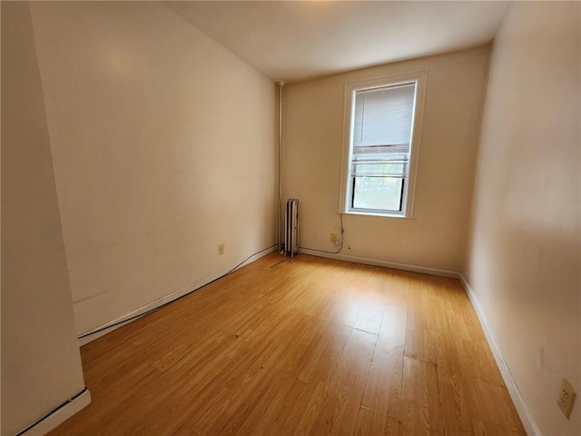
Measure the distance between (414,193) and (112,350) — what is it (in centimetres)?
315

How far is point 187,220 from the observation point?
2205mm

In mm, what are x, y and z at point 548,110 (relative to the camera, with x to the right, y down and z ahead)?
(1262, -526, 1144)

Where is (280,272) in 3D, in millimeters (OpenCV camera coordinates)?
(-115, 665, 2832)

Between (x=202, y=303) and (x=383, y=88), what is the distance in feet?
10.2

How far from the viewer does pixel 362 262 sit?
3.20 m

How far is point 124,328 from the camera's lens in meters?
1.73

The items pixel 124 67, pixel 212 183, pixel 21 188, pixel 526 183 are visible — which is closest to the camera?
pixel 21 188

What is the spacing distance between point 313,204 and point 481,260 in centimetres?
199

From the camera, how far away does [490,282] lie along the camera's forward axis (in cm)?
177

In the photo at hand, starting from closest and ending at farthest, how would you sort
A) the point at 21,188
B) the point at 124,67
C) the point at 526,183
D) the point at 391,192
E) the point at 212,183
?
the point at 21,188, the point at 526,183, the point at 124,67, the point at 212,183, the point at 391,192

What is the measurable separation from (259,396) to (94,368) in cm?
100

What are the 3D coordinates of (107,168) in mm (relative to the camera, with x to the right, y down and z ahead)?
(-1237, -335, 1583)

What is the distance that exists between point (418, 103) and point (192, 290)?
315cm

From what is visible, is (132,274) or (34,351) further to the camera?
(132,274)

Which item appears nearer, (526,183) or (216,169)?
(526,183)

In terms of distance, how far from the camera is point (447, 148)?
2.59 meters

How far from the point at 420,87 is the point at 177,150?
2.65m

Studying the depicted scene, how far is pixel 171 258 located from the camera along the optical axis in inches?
82.0

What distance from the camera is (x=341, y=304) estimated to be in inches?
83.7

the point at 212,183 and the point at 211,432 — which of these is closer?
the point at 211,432

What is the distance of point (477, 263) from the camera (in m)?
2.11

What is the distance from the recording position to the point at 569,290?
88 cm
